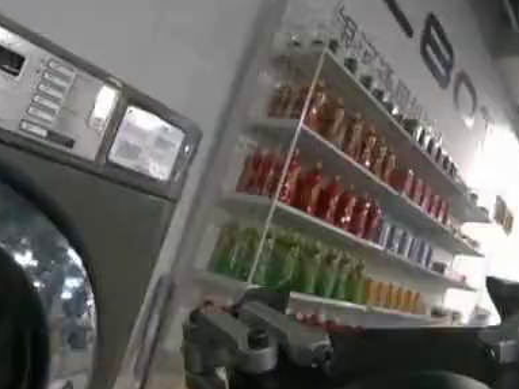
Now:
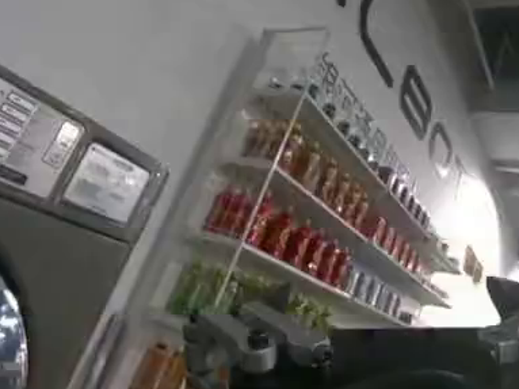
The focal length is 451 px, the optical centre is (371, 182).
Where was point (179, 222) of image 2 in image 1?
[214, 185]
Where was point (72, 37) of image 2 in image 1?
[94, 8]
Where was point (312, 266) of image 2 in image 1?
[344, 220]
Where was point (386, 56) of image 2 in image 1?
[405, 5]
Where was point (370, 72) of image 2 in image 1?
[389, 23]
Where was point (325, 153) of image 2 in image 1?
[350, 109]
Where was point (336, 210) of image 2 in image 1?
[364, 165]
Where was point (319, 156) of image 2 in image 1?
[343, 112]
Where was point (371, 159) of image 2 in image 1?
[396, 112]
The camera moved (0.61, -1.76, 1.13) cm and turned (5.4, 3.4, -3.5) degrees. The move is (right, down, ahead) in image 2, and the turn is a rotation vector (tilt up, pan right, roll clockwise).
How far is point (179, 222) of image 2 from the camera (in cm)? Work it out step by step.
Match in image 1: (214, 185)
Lens distortion: small
Without the rotation = (214, 185) rotated by (-5.4, -3.4, 3.5) degrees = (181, 217)
Disparity in y = 217 - 222 = -5 px, too small to triangulate
Depth by eye ~ 174.6 cm
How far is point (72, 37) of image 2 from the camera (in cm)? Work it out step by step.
Match in image 1: (94, 8)
Lens distortion: small
Without the rotation = (94, 8) rotated by (-5.4, -3.4, 3.5) degrees = (76, 32)
Disparity in y = 32 - 37 = -5 px, too small to triangulate
Depth by eye ~ 135.3 cm
